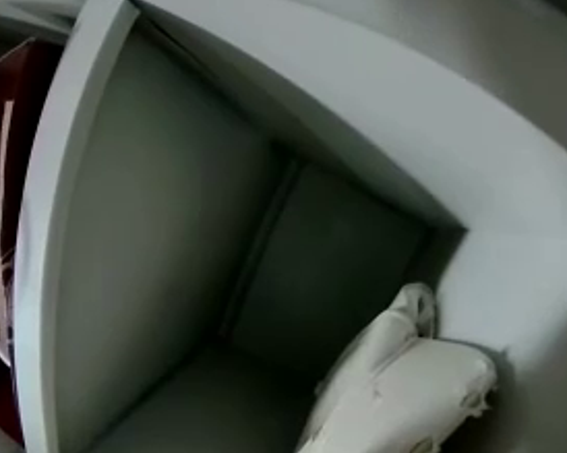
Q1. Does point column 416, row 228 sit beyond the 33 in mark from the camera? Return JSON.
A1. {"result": false}

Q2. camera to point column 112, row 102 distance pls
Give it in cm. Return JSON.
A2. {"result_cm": 14.2}

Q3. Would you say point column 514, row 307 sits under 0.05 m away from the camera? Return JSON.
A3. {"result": false}

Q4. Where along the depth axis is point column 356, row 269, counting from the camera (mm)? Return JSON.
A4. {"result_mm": 397}

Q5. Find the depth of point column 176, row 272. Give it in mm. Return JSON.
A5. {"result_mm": 262}

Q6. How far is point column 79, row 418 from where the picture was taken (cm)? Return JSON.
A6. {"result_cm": 16.6}

